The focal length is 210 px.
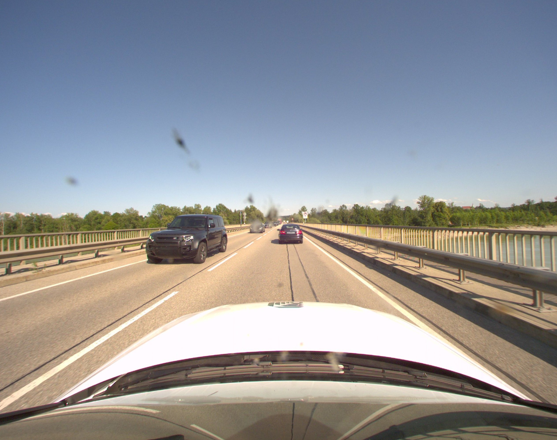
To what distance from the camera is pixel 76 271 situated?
22.3 ft

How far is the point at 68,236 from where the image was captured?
8708mm

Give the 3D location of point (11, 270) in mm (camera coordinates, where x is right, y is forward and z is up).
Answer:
(-7268, 5959, -1365)

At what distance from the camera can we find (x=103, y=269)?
23.5ft

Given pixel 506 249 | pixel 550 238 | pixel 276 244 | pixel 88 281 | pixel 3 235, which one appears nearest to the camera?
pixel 550 238

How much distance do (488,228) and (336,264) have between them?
4.05 m

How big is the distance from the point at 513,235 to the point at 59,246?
12197mm

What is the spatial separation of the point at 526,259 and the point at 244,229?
35719 millimetres

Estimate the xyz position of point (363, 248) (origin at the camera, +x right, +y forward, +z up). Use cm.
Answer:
(406, 1007, -132)

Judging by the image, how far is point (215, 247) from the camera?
9847 mm

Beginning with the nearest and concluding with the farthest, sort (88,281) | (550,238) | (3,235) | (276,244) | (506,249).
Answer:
(550,238), (506,249), (88,281), (3,235), (276,244)

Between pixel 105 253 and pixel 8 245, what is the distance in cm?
314

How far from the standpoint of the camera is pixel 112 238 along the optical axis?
35.5 ft

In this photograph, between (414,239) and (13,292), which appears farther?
(414,239)

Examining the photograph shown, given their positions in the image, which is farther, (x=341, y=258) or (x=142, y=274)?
(x=341, y=258)

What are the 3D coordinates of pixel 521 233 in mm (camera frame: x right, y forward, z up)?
(4977, 4282, -271)

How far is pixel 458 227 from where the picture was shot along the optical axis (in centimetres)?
593

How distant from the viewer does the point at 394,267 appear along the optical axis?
6.09 meters

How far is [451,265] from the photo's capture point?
4.25 metres

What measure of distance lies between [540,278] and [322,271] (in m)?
4.30

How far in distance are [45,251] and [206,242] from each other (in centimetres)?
457

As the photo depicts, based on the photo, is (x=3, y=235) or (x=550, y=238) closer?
(x=550, y=238)

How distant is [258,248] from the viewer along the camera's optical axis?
12.2 meters
